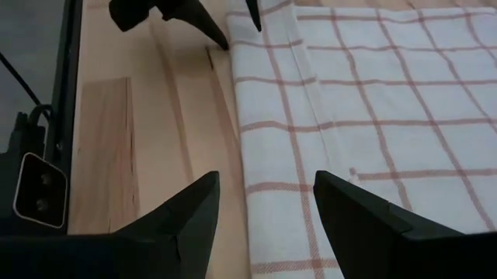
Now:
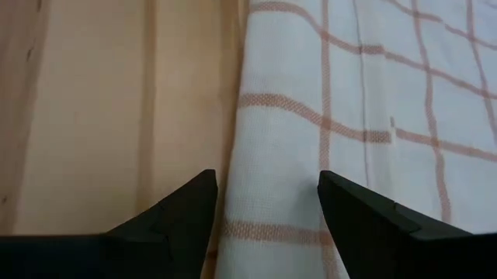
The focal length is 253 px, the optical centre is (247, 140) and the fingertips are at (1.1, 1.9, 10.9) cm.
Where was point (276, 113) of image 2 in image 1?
[266, 194]
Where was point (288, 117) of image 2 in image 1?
[275, 193]
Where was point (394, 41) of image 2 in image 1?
[344, 111]
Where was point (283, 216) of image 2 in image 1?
[283, 255]
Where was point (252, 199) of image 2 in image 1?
[263, 247]
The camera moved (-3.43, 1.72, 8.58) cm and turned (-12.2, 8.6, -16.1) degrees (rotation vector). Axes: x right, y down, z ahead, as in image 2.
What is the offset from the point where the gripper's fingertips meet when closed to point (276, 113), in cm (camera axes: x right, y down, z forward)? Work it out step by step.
Match in image 1: (266, 194)
Lens distortion: small
With the camera's turn undone = (266, 194) rotated by (12.2, -8.6, 16.1) degrees = (220, 138)
Shift in x = 220 - 276 = -56 px
Pixels from centre = 220 - 247 = -27 px
Depth = (focal length * move right - pixels from centre * move ahead) / shift = (253 * (-3.43) - (-27) * 8.58) / (-56) = (-867.79 - (-231.66)) / (-56) = -636.13 / (-56) = 11.4 cm
Right of the camera = (x - centre x) * depth / focal length = (276 - 247) * 11.4 / 253 = 1.3 cm
Down from the camera = (y - centre y) * depth / focal length = (113 - 140) * 11.4 / 253 = -1.2 cm
Offset = (right, down, depth) - fingertips = (1.3, -1.2, 11.4) - (1.1, 1.9, 10.9) = (0.2, -3.1, 0.5) cm
Would the fingertips close on that exact spot? no
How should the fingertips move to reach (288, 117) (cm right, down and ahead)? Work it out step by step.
Match in image 1: (275, 193)
Lens distortion: small
With the camera's turn undone = (275, 193) rotated by (12.2, -8.6, 16.1) degrees = (229, 139)
Shift in x = 229 - 288 = -59 px
Pixels from centre = 229 - 247 = -18 px
Depth = (focal length * move right - pixels from centre * move ahead) / shift = (253 * (-3.43) - (-18) * 8.58) / (-59) = (-867.79 - (-154.44)) / (-59) = -713.35 / (-59) = 12.1 cm
Right of the camera = (x - centre x) * depth / focal length = (288 - 247) * 12.1 / 253 = 2.0 cm
Down from the camera = (y - centre y) * depth / focal length = (117 - 140) * 12.1 / 253 = -1.1 cm
Offset = (right, down, depth) - fingertips = (2.0, -1.1, 12.1) - (1.1, 1.9, 10.9) = (0.9, -3.0, 1.2) cm
Would the fingertips close on that exact spot? no
